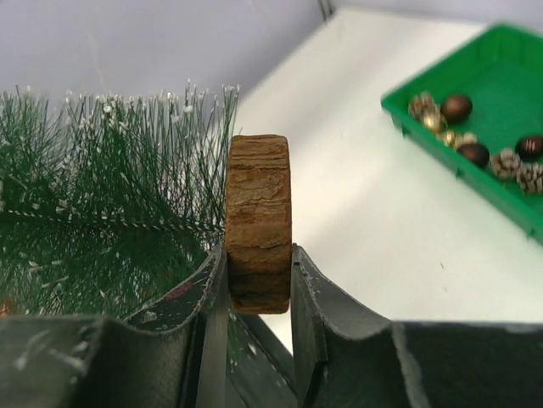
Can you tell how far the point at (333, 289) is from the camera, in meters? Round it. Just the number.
0.09

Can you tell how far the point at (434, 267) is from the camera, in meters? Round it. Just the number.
0.45

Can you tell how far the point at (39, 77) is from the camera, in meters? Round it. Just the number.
0.65

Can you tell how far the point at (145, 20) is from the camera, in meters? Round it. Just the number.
0.71

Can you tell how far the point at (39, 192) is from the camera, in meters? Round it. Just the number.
0.17

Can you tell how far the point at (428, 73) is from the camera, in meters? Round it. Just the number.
0.57

